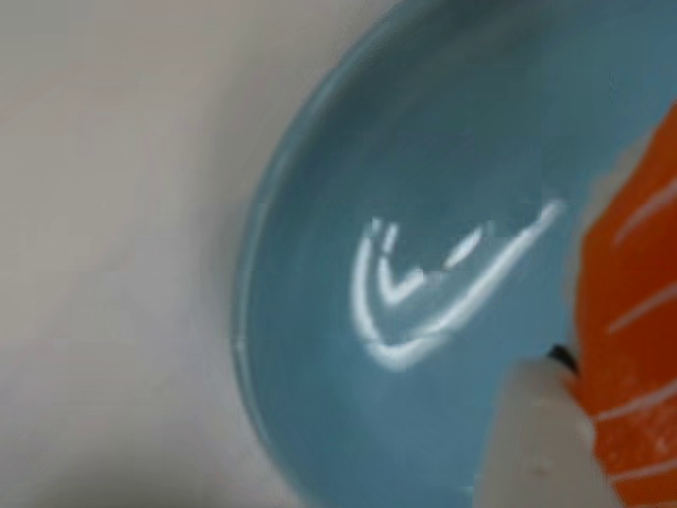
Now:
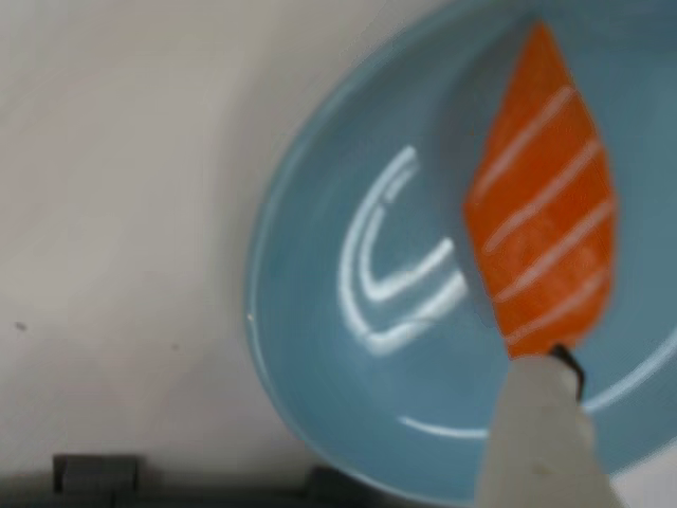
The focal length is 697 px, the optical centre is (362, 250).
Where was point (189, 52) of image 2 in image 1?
out of view
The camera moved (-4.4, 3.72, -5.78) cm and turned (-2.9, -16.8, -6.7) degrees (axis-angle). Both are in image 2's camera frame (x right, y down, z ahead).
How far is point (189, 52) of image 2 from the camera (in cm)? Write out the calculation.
In image 1: out of view, so can't triangulate
Depth by eye ≈ 15.0 cm
